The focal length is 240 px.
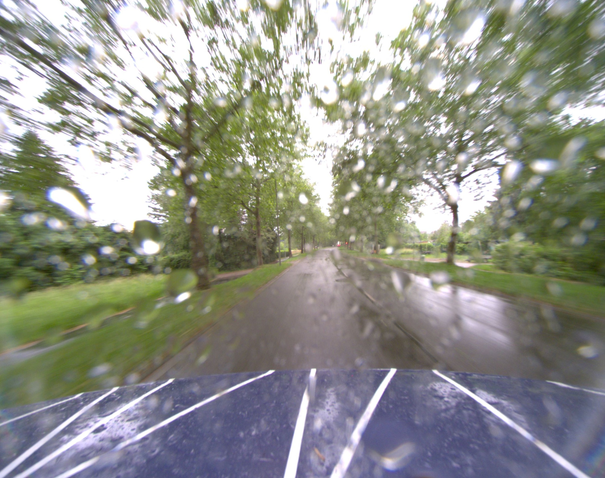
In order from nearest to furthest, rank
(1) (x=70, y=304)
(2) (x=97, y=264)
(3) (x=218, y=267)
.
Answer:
1. (1) (x=70, y=304)
2. (2) (x=97, y=264)
3. (3) (x=218, y=267)

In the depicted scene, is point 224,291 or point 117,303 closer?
point 224,291

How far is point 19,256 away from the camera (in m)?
16.2

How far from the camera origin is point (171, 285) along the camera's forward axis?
62.5ft

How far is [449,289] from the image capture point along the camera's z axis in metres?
8.83

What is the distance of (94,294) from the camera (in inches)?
553

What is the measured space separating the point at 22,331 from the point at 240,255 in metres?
23.7

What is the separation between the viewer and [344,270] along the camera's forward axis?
1649 cm

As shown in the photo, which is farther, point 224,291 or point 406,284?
point 406,284

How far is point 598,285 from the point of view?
11.2 m

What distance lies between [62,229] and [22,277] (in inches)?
292

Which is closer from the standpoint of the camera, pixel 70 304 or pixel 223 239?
pixel 70 304

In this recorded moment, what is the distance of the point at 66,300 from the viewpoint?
1256 cm

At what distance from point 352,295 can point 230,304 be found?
4.02 metres

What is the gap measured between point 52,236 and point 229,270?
1657 cm

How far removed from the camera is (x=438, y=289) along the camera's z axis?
10.5 metres

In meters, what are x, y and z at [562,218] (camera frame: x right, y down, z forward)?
(14.54, -1.12, 12.50)

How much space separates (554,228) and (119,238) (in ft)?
105

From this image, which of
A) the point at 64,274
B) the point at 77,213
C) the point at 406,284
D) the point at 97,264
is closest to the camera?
the point at 406,284

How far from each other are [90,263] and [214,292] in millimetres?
17381

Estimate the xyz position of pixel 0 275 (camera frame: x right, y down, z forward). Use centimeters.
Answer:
(-1845, 227, 1542)

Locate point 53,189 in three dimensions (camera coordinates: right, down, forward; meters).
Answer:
(-8.32, -1.65, 8.52)

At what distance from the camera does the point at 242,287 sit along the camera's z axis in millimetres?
9970
